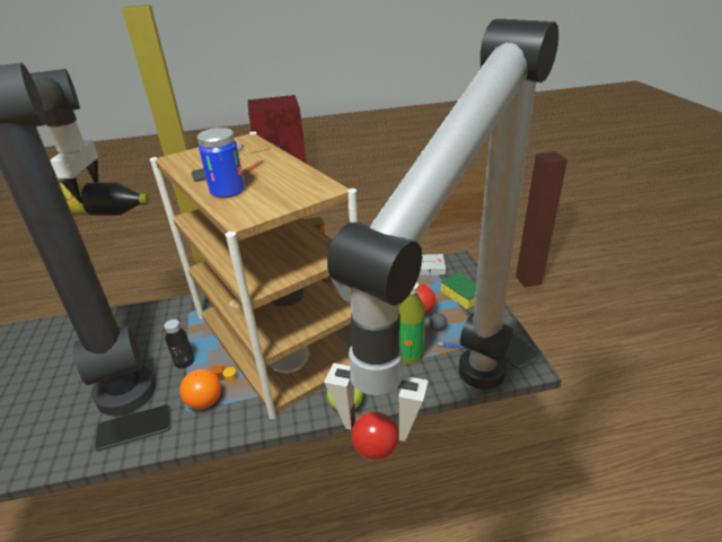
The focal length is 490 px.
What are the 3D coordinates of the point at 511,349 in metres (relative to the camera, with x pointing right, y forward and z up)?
(0.337, 1.103, -0.176)

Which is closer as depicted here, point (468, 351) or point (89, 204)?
point (468, 351)

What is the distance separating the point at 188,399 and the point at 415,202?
66.9 cm

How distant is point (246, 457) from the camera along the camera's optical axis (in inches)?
76.85

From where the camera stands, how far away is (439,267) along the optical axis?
53.38 inches

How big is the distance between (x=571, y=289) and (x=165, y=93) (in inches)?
94.62

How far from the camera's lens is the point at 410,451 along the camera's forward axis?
1943 millimetres

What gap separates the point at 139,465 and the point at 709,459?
199.2 cm

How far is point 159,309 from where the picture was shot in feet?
4.250

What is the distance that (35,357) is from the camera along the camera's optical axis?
116.9 centimetres

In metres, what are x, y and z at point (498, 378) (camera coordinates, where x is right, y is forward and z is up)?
(0.281, 1.011, -0.221)

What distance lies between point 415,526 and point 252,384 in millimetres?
1006

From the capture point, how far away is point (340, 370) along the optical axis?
660 millimetres

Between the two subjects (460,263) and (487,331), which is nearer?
(487,331)

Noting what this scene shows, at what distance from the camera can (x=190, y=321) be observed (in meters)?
1.249

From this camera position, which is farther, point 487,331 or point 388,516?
point 388,516

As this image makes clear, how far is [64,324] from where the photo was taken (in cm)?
126.4
